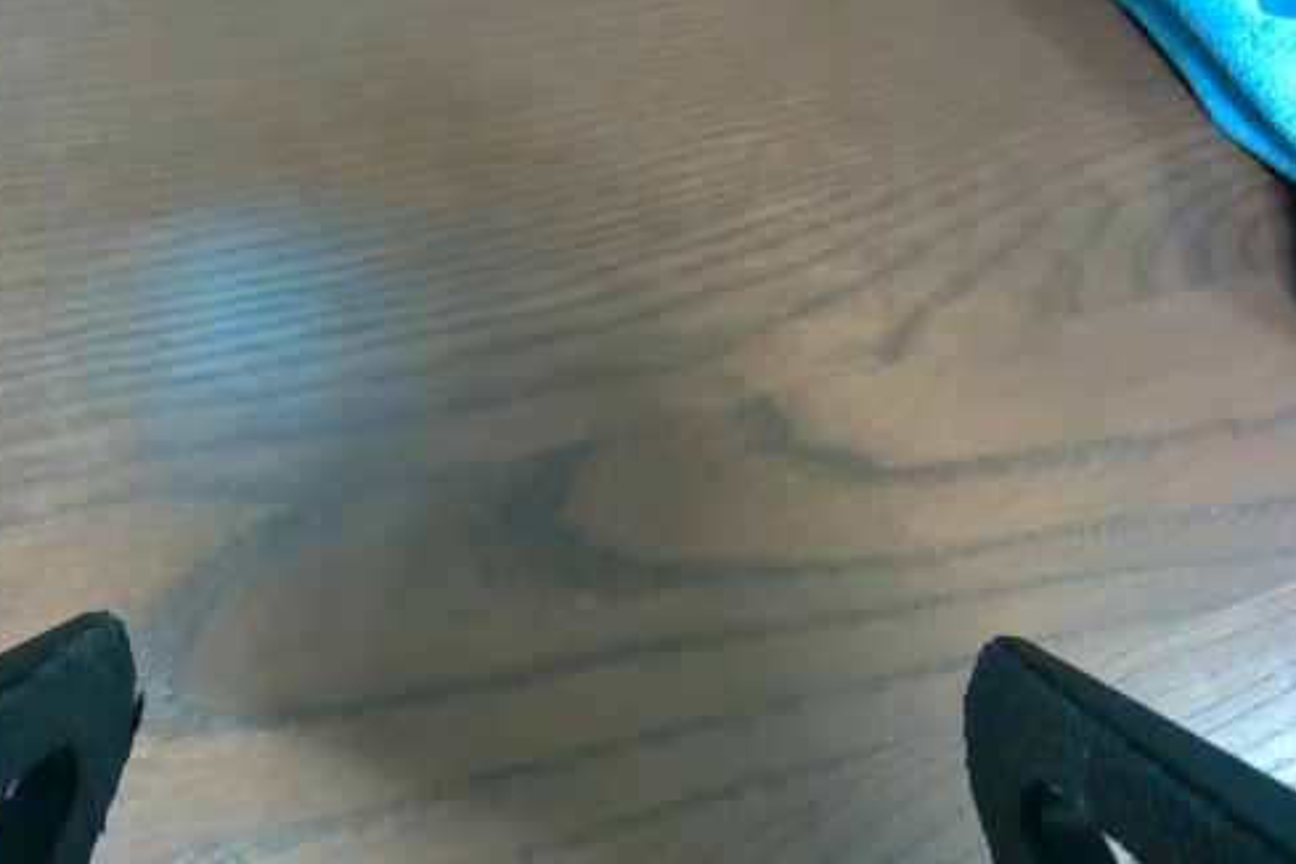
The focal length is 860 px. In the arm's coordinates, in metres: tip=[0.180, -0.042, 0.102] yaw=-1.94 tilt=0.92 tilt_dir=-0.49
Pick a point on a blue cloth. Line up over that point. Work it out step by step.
Blue cloth: pixel (1262, 1)
Going straight down, the gripper lands at: (467, 764)
Offset right in the image ≈ 0.287 m
Offset up in the image ≈ 0.270 m
Image right, in the arm's axes = (cos(yaw), sin(yaw)) = (cos(-1.94), sin(-1.94)) = (-0.361, -0.933)
Image up, in the arm's axes = (-sin(yaw), cos(yaw)) = (0.933, -0.361)
Move = offset right × image right + offset up × image up = 0.287 × (-0.361, -0.933) + 0.270 × (0.933, -0.361) = (0.148, -0.365) m
Goal = tip + move = (0.180, -0.042) + (0.148, -0.365) = (0.328, -0.407) m
Distance to move = √(0.148² + (-0.365)²) = 0.394 m
Already lined up (within 0.02 m)? 0.394 ≥ 0.02, so no
